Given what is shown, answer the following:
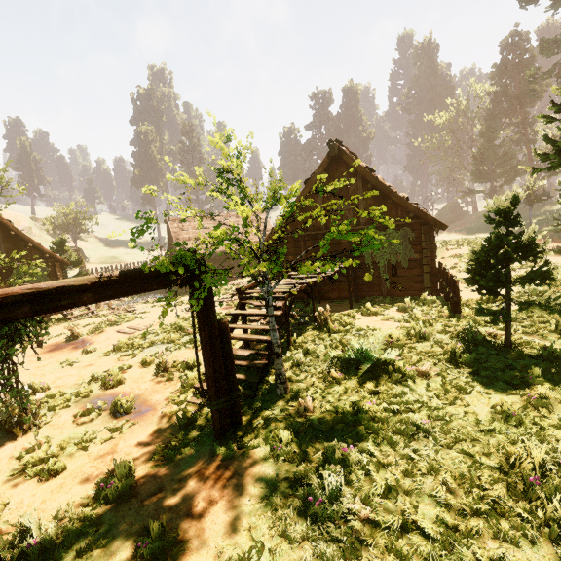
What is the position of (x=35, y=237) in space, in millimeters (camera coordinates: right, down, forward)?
(-47557, -8457, 58859)

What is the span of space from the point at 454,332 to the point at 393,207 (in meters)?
8.45

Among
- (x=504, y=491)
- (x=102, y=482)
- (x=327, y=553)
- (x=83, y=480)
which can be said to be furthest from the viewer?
(x=83, y=480)

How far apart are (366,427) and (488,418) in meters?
2.01

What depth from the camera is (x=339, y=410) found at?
5.92 metres

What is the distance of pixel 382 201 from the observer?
15.5 metres

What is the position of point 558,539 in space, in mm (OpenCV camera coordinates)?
(2981, 2773, 3483)

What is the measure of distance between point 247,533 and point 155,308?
17.9 m

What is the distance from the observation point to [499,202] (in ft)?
22.5

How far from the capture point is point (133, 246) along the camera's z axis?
519 centimetres

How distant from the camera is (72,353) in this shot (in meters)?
12.4

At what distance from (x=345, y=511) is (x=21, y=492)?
222 inches

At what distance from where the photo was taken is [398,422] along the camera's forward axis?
17.8 ft

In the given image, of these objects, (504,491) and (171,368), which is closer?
(504,491)

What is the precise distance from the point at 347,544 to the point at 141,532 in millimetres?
2733

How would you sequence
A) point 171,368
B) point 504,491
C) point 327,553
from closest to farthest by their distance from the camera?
point 327,553, point 504,491, point 171,368

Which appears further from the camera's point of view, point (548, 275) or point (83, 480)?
point (548, 275)

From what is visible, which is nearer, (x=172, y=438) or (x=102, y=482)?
(x=102, y=482)

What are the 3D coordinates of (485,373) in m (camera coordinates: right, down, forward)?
(4.22, 1.91, 6.59)

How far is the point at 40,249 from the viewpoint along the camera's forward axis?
66.4 ft

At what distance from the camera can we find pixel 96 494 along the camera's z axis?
16.5 feet

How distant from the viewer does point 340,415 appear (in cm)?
588

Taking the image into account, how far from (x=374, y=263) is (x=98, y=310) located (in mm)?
18796
